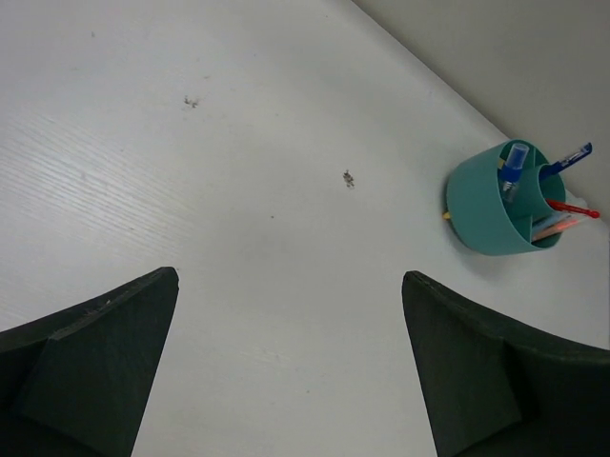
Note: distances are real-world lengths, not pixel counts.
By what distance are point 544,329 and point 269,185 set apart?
50.4cm

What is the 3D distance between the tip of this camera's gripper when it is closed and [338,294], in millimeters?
274

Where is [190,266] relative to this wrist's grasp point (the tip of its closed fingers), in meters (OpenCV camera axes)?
(-0.097, 0.012, 0.194)

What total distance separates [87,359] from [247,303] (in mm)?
275

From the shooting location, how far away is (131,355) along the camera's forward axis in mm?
112

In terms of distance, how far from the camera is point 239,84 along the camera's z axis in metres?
0.41

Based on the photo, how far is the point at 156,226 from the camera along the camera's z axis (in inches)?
13.23

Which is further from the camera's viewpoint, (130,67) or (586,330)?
(586,330)

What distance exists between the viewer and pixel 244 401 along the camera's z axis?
34.2cm

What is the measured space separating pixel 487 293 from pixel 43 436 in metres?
0.56

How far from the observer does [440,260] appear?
0.50 m

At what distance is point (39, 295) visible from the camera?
0.28 m

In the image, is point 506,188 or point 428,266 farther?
point 428,266

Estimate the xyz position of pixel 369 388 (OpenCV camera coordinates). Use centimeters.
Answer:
(7.5, 17.0, 40.8)

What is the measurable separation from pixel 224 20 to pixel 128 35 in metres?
0.11

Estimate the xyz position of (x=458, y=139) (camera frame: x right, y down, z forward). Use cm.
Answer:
(24.7, -14.9, 58.0)

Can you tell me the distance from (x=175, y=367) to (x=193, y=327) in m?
0.04

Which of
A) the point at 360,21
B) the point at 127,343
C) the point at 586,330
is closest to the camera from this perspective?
the point at 127,343

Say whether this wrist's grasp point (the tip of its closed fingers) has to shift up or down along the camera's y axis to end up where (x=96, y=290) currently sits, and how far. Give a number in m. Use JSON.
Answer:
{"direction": "down", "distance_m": 0.029}

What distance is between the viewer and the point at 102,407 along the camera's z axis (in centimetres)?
9.6

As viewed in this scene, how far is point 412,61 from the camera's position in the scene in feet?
1.85

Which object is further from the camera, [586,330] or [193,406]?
[586,330]

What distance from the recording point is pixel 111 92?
34.1 cm

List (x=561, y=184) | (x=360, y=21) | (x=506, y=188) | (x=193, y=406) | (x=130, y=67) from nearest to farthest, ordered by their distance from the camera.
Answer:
(x=193, y=406) < (x=130, y=67) < (x=506, y=188) < (x=561, y=184) < (x=360, y=21)

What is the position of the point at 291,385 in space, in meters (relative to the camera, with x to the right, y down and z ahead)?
(-0.010, 0.149, 0.367)

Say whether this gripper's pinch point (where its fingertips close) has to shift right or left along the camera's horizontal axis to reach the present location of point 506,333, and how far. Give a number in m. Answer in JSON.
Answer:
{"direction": "right", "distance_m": 0.052}

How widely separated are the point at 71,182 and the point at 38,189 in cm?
2.5
